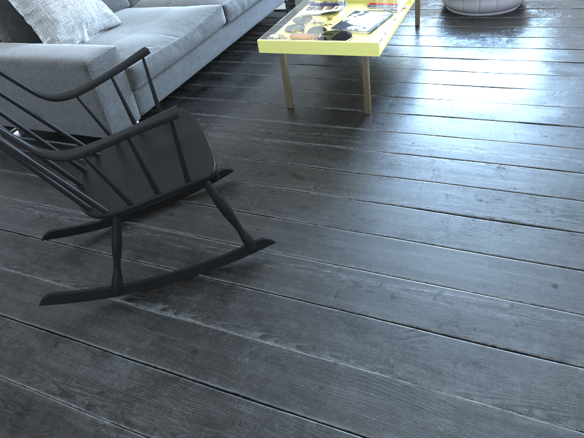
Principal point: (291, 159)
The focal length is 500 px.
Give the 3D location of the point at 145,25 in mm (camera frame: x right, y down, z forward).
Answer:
(-862, -782, 2949)

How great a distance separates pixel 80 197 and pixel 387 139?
4.40 ft

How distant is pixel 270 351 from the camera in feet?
4.69

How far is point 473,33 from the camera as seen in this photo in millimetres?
3192

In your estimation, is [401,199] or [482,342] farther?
[401,199]

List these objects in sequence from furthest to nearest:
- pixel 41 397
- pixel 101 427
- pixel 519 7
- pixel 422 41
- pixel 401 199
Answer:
pixel 519 7
pixel 422 41
pixel 401 199
pixel 41 397
pixel 101 427

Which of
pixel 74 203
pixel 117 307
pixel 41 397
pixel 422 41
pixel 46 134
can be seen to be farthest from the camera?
pixel 422 41

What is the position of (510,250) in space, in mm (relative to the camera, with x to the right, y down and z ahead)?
(708, 295, 1630)

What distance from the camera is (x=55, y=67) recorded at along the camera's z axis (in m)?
2.32

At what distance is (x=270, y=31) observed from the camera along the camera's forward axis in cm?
1150

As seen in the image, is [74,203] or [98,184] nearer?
[98,184]

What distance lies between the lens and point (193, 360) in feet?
4.71

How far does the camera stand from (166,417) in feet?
4.28

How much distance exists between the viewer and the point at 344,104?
2.62 meters

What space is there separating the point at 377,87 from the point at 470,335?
1.60 meters

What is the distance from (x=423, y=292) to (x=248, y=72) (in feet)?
6.50

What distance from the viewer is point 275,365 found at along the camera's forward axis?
1.39m

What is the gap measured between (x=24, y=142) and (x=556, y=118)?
6.88 feet

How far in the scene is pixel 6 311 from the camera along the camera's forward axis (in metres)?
1.70

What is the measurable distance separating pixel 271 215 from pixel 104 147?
29.9 inches

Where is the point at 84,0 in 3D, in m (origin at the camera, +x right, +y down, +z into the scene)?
(-1.14, -0.87, 2.76)

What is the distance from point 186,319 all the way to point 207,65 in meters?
2.09

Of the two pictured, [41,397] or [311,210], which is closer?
[41,397]
